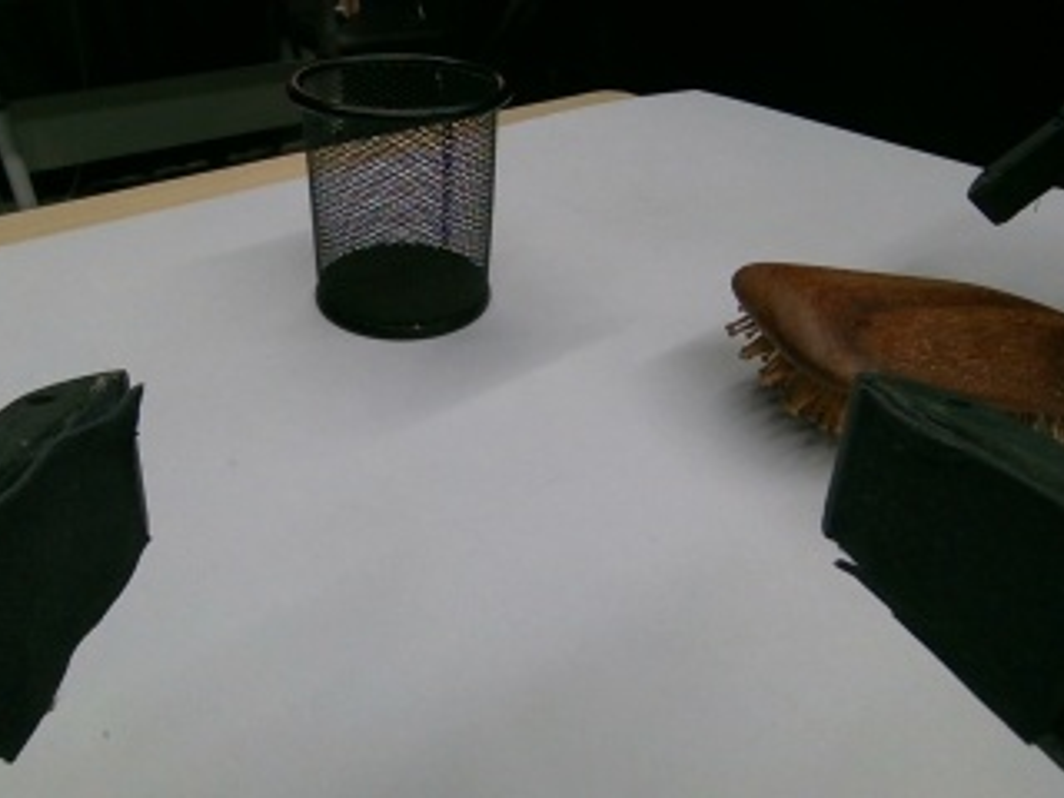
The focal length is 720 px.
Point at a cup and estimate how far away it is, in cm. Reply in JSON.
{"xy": [367, 128], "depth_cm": 25.9}
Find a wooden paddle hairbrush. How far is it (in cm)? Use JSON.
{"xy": [832, 324], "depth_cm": 24.0}
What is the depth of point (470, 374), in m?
0.299
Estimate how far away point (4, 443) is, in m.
0.072
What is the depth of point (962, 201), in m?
0.461
